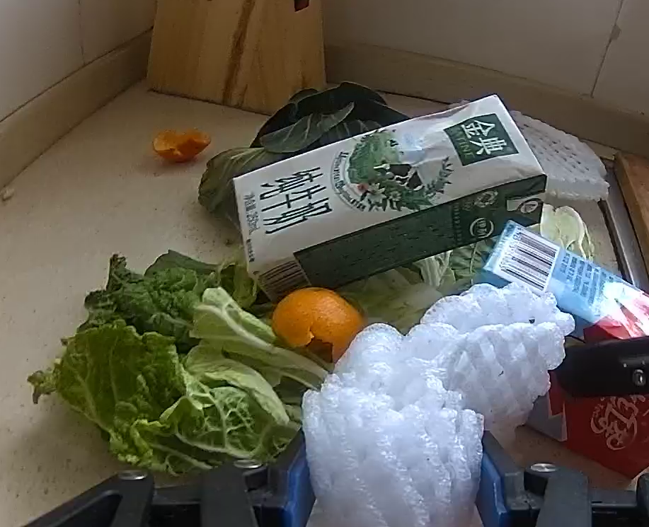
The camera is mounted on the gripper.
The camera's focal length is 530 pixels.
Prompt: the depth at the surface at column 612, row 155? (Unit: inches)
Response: That's 17.4 in.

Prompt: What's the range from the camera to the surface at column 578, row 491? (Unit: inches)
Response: 3.2 in from the camera.

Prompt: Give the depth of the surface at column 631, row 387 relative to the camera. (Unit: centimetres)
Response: I'd say 13.5 cm.

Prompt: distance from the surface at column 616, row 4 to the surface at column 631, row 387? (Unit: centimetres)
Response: They're about 41.7 cm apart.

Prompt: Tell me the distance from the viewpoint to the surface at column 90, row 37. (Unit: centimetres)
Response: I'd estimate 41.6 cm.

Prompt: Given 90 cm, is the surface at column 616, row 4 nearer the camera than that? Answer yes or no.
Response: Yes.

